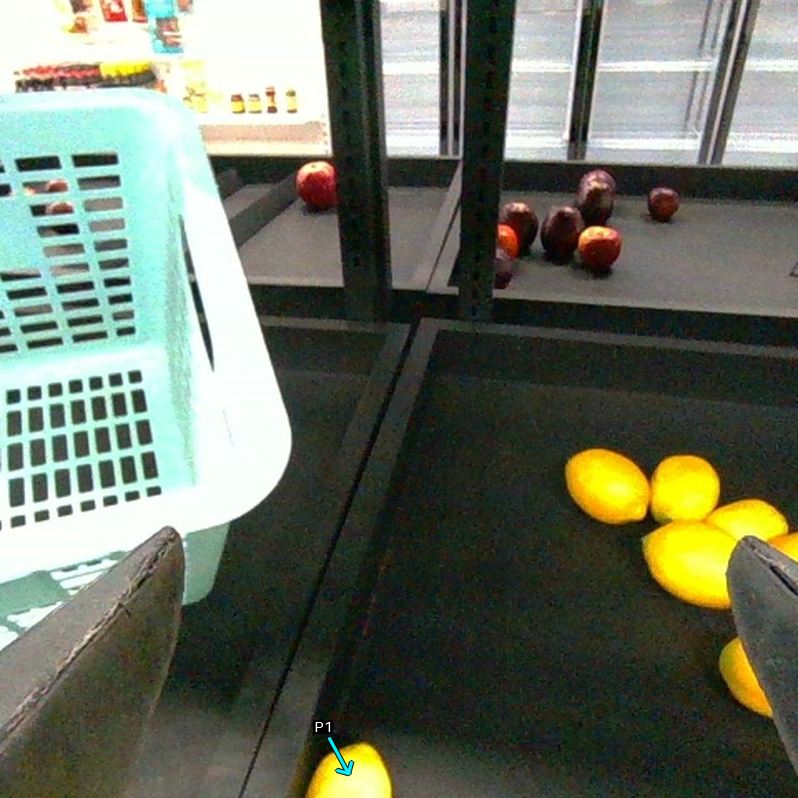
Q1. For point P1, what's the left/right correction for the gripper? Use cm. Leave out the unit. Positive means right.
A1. -4.2

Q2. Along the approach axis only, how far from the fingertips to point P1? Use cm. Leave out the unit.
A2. 17.3

